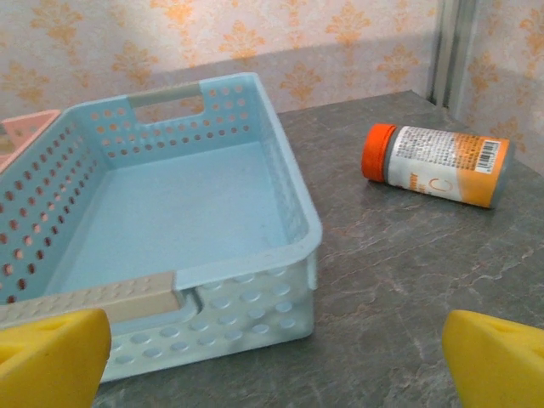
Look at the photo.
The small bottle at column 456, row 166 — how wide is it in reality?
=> About 0.05 meters
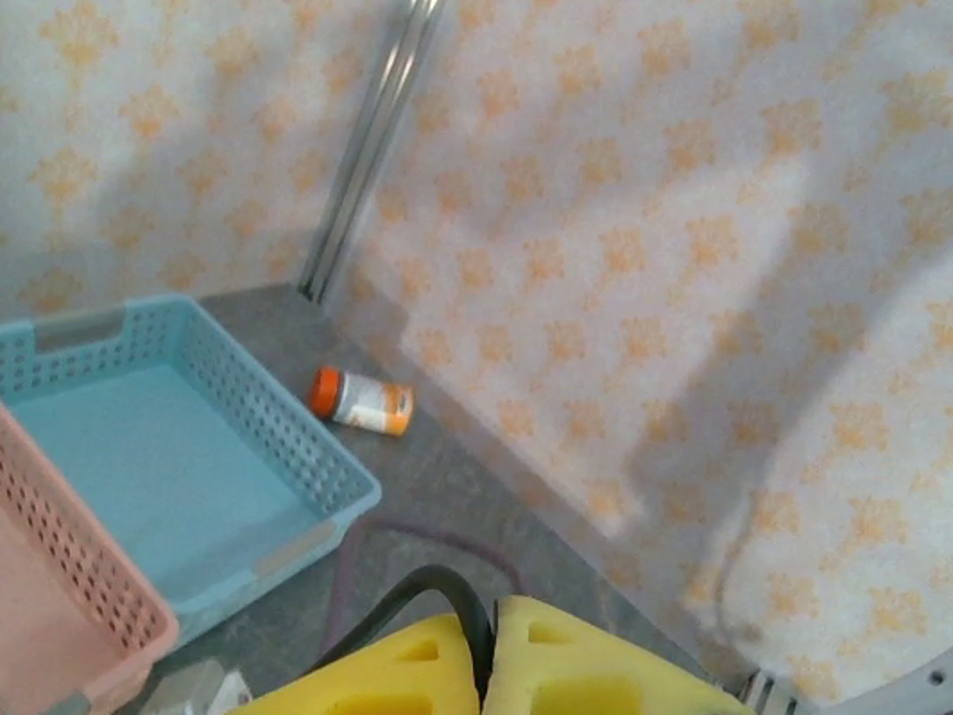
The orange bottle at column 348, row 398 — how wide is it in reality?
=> About 0.05 meters
